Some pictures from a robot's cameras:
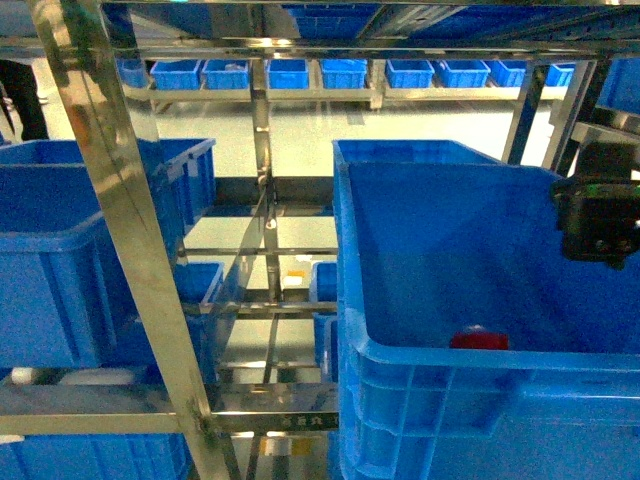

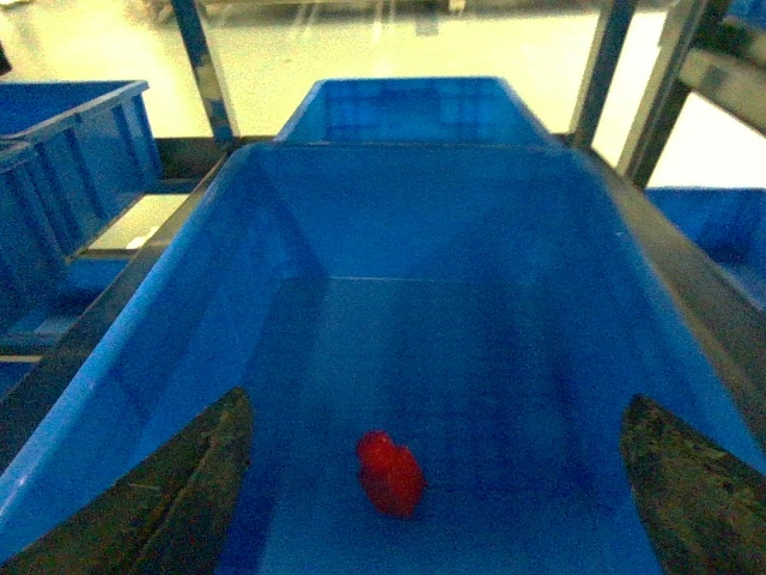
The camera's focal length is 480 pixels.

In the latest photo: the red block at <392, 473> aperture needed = 4.0 centimetres
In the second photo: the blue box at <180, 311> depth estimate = 31.9 centimetres
